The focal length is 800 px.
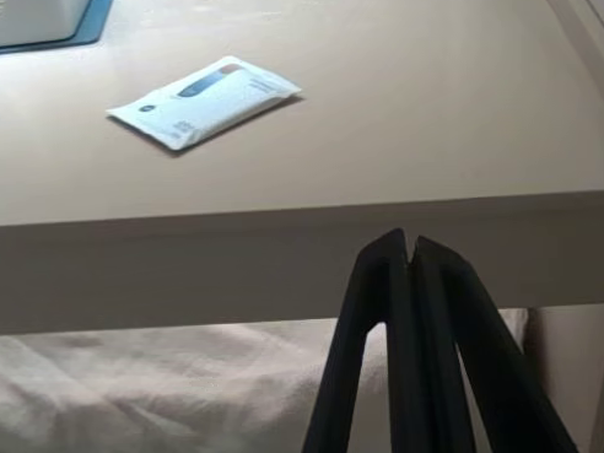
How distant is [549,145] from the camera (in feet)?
1.815

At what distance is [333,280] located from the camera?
0.544m

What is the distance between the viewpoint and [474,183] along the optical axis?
0.521m

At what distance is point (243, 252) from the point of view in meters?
0.538

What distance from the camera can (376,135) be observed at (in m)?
0.585

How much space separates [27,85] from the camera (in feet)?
2.340

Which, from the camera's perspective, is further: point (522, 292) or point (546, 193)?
point (522, 292)

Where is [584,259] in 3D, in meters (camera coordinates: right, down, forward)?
(0.193, 0.023, 0.540)

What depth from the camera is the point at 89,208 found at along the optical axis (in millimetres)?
543

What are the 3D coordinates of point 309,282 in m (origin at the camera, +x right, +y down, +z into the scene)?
(0.006, 0.040, 0.549)

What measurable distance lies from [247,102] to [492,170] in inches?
7.93

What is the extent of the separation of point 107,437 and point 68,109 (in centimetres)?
35.2

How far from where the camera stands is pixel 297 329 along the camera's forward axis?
2.796 feet

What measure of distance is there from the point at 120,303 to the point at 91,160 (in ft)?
0.352

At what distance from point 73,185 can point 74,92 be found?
0.150 metres

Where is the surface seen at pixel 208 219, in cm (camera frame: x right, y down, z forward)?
(-6.0, -0.3, 52.5)

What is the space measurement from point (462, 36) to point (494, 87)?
0.104m

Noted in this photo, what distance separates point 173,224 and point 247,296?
7.4 centimetres

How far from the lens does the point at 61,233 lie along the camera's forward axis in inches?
21.17
